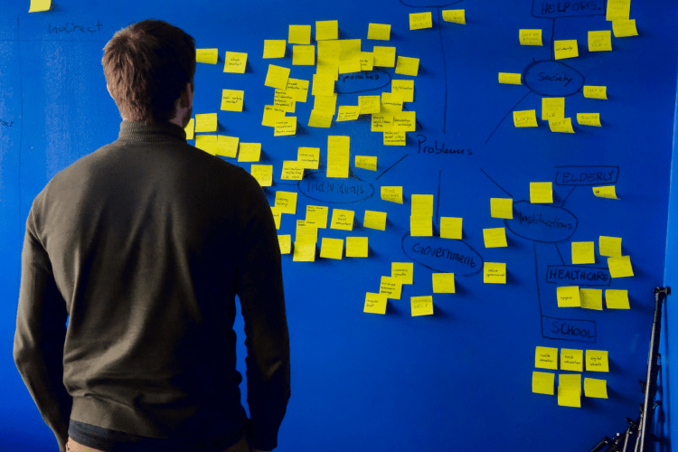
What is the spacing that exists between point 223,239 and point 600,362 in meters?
1.62

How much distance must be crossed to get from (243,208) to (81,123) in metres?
1.57

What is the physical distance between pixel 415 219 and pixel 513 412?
2.84 ft

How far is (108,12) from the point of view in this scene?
2076 mm

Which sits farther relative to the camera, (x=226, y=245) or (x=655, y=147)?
(x=655, y=147)

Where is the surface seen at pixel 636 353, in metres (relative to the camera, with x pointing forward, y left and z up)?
(1.82, -1.14, -0.49)

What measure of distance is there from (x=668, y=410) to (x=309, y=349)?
1345 mm

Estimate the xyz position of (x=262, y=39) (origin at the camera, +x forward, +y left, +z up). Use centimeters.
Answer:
(199, 32, 78)

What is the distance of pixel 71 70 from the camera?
82.4 inches

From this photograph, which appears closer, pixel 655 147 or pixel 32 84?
pixel 655 147

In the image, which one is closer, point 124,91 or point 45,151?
point 124,91

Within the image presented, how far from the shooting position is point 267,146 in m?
2.00

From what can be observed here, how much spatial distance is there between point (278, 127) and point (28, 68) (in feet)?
3.87

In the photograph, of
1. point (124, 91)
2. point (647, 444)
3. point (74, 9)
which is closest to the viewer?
point (124, 91)

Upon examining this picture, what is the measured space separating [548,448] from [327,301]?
3.45 ft

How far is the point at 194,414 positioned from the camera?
0.91 meters

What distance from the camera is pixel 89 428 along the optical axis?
910mm

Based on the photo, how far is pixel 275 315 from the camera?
3.24 ft

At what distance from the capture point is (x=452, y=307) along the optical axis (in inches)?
75.5

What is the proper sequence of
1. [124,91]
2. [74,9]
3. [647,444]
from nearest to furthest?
[124,91] → [647,444] → [74,9]

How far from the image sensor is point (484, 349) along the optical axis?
1.90m

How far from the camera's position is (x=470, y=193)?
189 centimetres

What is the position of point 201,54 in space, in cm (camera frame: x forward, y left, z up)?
(202, 59, 73)
